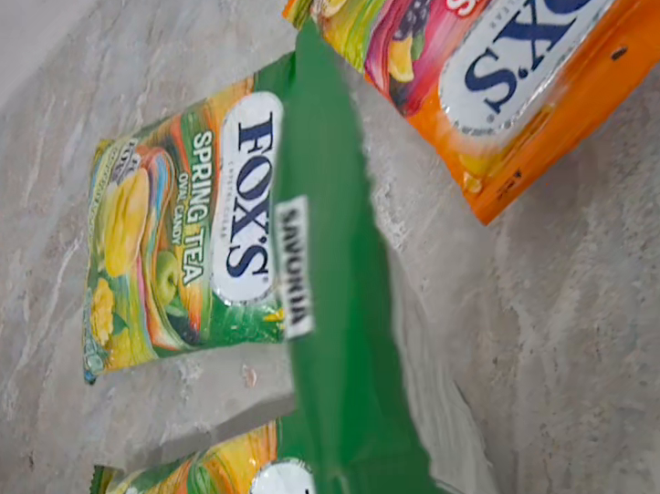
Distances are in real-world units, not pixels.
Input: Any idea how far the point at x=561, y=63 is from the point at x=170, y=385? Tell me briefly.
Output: Estimated: 0.235 m.
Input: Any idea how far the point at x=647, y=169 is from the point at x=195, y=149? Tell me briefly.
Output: Estimated: 0.210 m.
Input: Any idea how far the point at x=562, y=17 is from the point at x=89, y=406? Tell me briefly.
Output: Estimated: 0.305 m.
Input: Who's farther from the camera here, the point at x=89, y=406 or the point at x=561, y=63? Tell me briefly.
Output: Farther: the point at x=89, y=406
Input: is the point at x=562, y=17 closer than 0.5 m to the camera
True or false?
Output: True.
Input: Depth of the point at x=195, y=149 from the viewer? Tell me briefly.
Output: 0.320 m or so.
